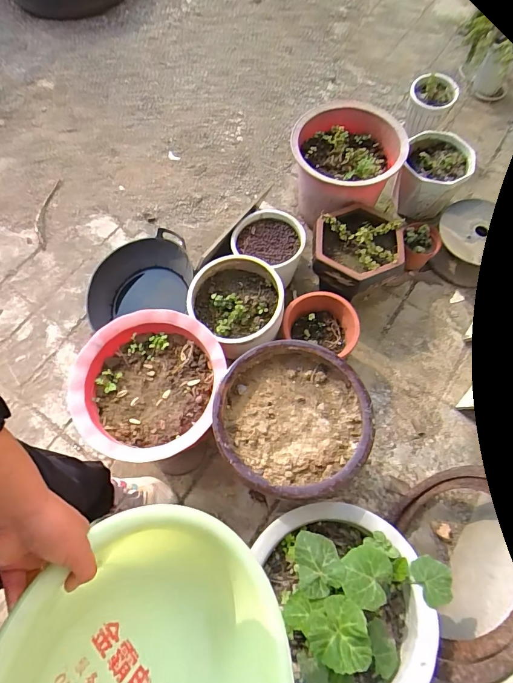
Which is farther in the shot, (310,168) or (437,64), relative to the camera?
(437,64)

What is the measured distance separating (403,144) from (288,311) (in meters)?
0.672

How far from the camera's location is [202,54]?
2.035 meters

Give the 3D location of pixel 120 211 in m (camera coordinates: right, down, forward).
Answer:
(-0.515, -0.492, 1.478)

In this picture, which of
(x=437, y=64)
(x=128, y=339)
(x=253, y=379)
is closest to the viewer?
(x=253, y=379)

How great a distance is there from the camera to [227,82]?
188.7 cm

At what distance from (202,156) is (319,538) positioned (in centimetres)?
150.7

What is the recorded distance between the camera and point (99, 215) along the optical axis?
1.462m

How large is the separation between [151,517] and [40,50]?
217.5 cm

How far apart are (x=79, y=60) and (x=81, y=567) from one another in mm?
2125

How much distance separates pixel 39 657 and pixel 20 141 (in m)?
1.836

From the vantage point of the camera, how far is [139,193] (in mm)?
1512

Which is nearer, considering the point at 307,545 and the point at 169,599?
the point at 169,599

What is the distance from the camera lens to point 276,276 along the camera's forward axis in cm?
106.3

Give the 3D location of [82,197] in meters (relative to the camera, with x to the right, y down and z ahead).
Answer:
(-0.666, -0.553, 1.492)

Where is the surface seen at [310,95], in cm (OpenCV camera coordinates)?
(26.5, -120.7, 190.7)

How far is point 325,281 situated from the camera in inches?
48.46

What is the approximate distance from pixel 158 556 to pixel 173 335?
1.865 ft

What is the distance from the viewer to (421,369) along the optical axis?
1229 mm

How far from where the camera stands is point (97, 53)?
175.6 centimetres

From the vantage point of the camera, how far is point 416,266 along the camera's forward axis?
1341 mm

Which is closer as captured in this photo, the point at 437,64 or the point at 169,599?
the point at 169,599

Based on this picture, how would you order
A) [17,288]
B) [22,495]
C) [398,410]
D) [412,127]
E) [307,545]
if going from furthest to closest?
[412,127] > [17,288] > [398,410] > [307,545] > [22,495]
